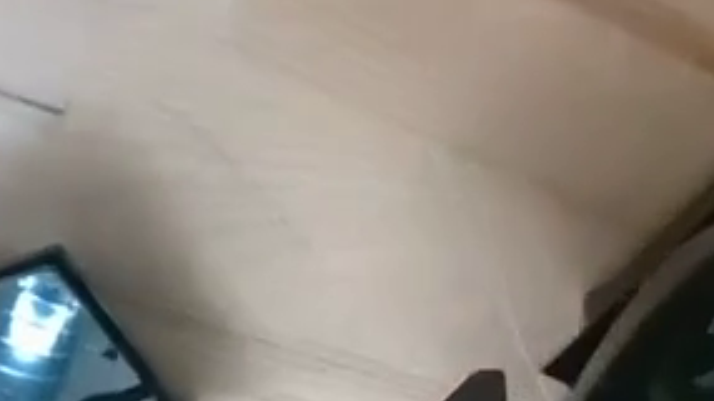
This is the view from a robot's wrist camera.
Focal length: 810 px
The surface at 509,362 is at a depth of 15 centimetres.
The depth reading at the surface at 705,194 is 13 centimetres.
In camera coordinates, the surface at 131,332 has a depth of 14 centimetres.
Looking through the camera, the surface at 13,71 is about 12 centimetres away.
